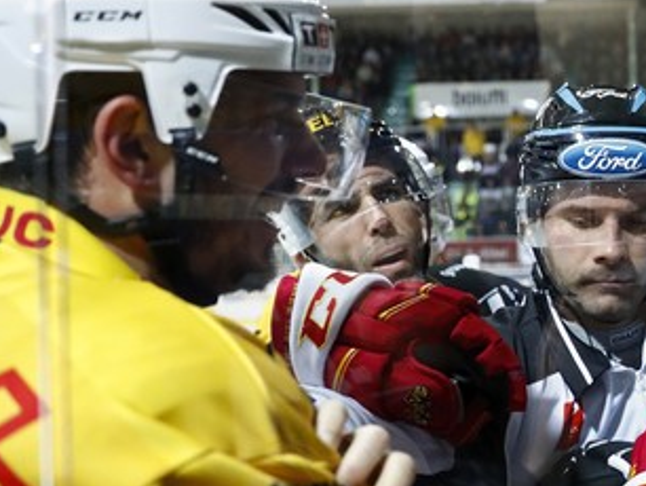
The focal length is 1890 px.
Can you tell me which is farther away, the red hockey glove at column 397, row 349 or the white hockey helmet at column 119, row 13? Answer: The red hockey glove, it's more distant.
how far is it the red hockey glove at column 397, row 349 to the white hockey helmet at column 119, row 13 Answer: Close to 41.0cm.
